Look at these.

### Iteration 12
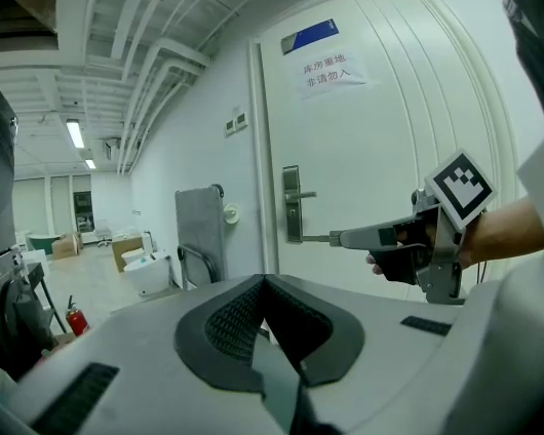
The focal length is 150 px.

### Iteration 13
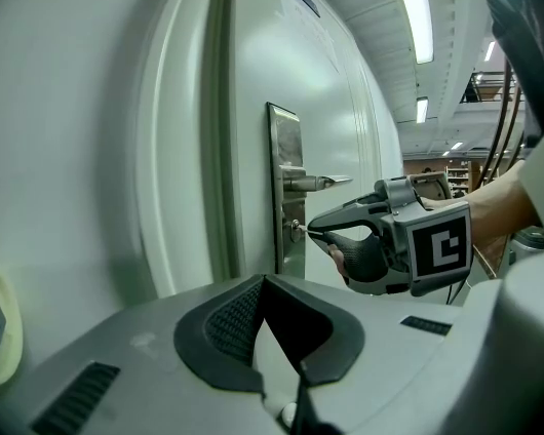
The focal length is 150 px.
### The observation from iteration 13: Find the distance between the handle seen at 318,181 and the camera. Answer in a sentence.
The scene depth at the handle seen at 318,181 is 20.7 centimeters.

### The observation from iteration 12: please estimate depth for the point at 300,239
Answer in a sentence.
The point at 300,239 appears at a camera distance of 67.3 centimeters.

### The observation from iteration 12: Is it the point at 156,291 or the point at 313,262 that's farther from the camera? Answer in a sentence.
When the point at 156,291 and the point at 313,262 are compared by camera distance, the farther is the point at 156,291.

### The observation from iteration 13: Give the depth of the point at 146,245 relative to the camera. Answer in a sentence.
Looking through the camera, the point at 146,245 is about 12.7 centimeters away.

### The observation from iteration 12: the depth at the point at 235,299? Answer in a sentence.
Looking through the camera, the point at 235,299 is about 7.9 centimeters away.

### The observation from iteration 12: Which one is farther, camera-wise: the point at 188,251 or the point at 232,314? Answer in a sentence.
Between the point at 188,251 and the point at 232,314, the one lying at greater depth is the point at 188,251.

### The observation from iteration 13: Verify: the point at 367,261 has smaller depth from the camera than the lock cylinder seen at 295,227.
Yes

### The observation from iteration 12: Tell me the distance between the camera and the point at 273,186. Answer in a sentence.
The point at 273,186 appears at a camera distance of 70.9 centimeters.

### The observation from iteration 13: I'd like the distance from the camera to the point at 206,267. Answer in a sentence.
Seen from the camera, the point at 206,267 lies at a depth of 18.0 centimeters.

